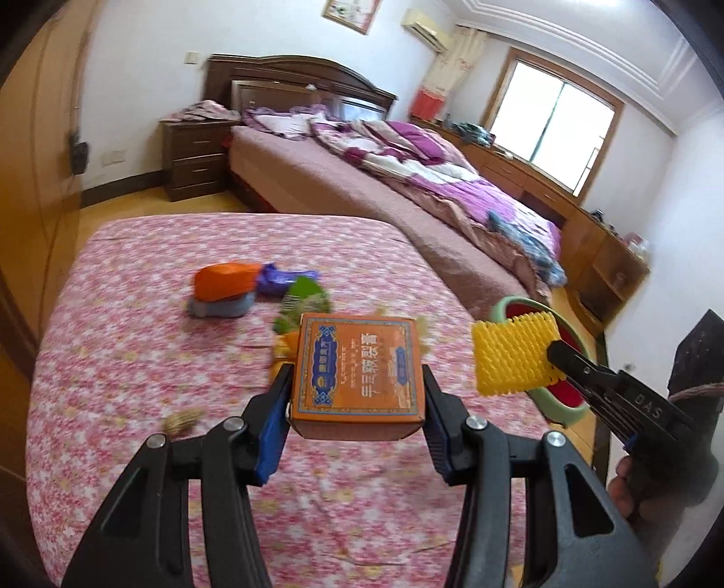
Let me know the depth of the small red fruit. no small red fruit in view
the surface at [568, 197] further than 51 inches from cam
(Y/N) Y
how far is it the nightstand @ [194, 159] to the surface at [444, 96] 119.3 inches
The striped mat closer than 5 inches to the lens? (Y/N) striped mat not visible
What's the distance between the surface at [499, 102] and the bed @ [407, 194]? 118.0 inches
please estimate depth for the surface at [269, 120] 60.6 inches
Where in the image do you see the orange box, and how far from the camera (in inches)? [357, 376], 3.9 inches
Which one is deeper in the image, the surface at [278, 191] or the small brown shell-like scrap? the surface at [278, 191]
